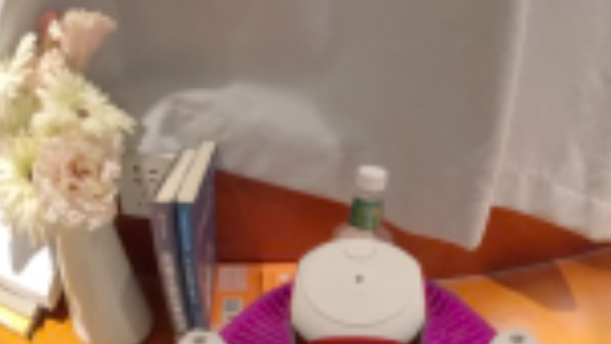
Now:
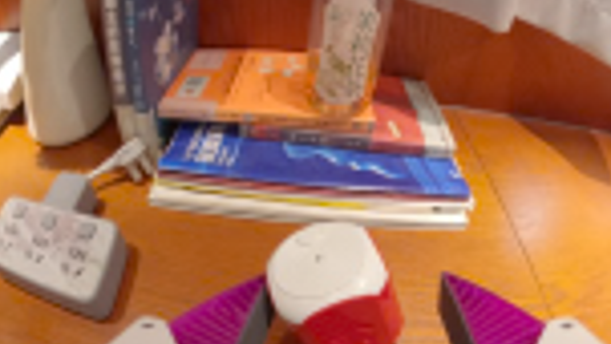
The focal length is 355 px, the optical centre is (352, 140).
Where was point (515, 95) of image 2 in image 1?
[486, 258]
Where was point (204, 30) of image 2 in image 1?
[222, 248]
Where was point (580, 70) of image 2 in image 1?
[540, 223]
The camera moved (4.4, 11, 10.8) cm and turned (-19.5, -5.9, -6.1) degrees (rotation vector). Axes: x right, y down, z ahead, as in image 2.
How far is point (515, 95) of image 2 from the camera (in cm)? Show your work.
Match in image 1: (486, 258)
Lens distortion: too large to triangulate
Estimated depth ≈ 50.7 cm
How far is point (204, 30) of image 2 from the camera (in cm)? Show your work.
Match in image 1: (222, 248)
Lens distortion: too large to triangulate
Estimated depth ≈ 41.0 cm
